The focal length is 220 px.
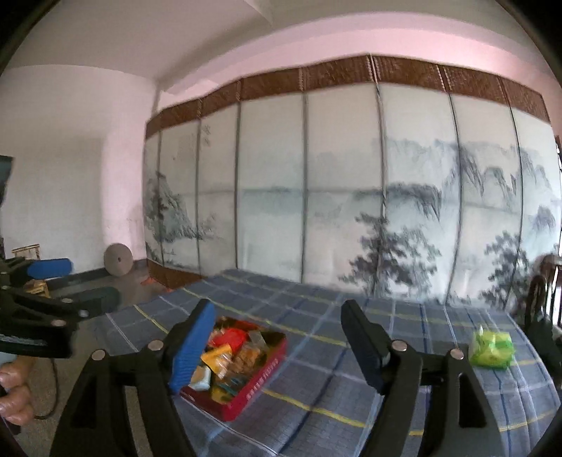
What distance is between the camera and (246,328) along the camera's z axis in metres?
0.49

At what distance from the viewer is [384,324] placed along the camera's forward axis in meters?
0.55

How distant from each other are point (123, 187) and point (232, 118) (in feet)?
7.08

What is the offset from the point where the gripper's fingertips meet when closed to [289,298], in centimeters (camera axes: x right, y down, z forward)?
(4.2, 16.0, 61.8)

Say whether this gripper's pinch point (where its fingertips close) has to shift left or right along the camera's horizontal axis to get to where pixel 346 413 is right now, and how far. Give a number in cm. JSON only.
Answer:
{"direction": "right", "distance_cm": 11.6}

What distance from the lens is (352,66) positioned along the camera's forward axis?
97.7 cm

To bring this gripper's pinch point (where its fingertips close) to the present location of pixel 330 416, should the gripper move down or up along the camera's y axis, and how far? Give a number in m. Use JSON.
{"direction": "down", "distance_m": 0.249}

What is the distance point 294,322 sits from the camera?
1.923 feet

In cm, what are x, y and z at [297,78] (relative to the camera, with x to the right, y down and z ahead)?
(14.3, -114.7, 118.4)

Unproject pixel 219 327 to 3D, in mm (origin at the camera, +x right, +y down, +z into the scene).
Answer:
(-142, 209, 490)

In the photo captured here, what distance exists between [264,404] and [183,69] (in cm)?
370.8

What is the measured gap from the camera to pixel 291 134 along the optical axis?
4.218 feet

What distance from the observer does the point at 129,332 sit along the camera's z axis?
1.456 ft

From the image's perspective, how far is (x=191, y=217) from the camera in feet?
5.96

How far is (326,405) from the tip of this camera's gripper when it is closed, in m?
0.30

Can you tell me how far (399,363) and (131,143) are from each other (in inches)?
141.77

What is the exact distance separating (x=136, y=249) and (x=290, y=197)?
269.1 cm

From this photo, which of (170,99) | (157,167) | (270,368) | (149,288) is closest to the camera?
(270,368)

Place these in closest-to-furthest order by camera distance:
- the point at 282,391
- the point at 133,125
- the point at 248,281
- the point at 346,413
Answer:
the point at 346,413, the point at 282,391, the point at 248,281, the point at 133,125

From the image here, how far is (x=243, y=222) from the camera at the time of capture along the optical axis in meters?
1.52

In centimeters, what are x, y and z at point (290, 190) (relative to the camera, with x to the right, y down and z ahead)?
(8.6, -33.9, 135.5)

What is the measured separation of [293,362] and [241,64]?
3869mm

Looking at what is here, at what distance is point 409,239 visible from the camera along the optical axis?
3.411 ft

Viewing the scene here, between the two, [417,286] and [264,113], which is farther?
[264,113]

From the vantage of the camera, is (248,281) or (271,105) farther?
(271,105)

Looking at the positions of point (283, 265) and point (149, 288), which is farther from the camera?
point (149, 288)

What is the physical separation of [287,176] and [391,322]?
1.07m
